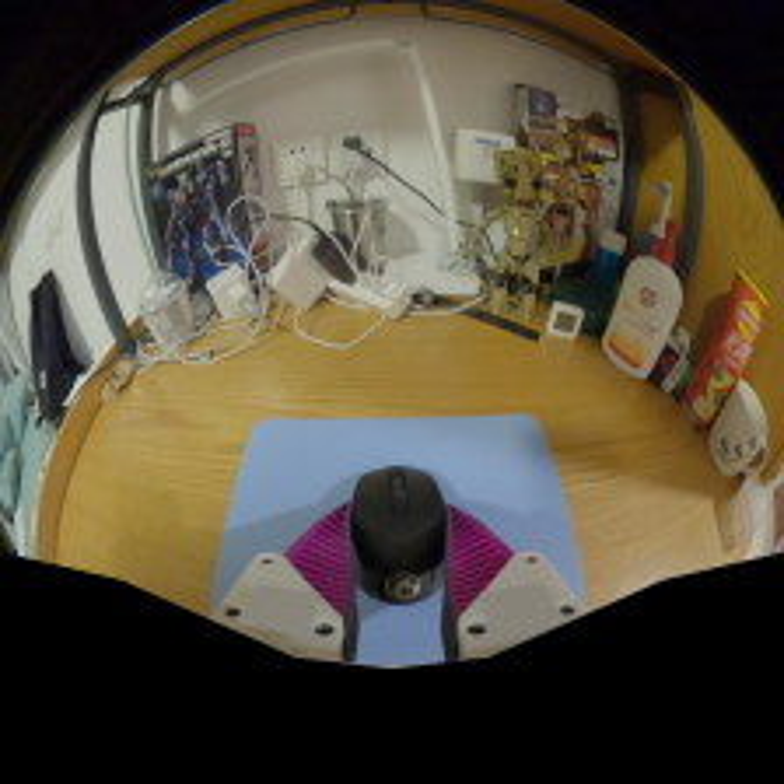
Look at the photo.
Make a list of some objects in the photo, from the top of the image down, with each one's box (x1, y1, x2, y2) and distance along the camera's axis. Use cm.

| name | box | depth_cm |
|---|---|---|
| model kit box | [147, 122, 262, 290] | 35.8 |
| gold robot figurine | [469, 147, 542, 290] | 29.0 |
| metal mesh pen holder | [326, 200, 388, 266] | 36.7 |
| white power adapter | [270, 234, 332, 312] | 36.8 |
| white power adapter | [206, 266, 256, 318] | 38.3 |
| white power strip | [329, 280, 413, 318] | 35.5 |
| small white digital thermometer | [546, 301, 584, 340] | 33.7 |
| white cable | [136, 318, 266, 371] | 34.5 |
| blue mouse pad | [210, 416, 584, 665] | 22.6 |

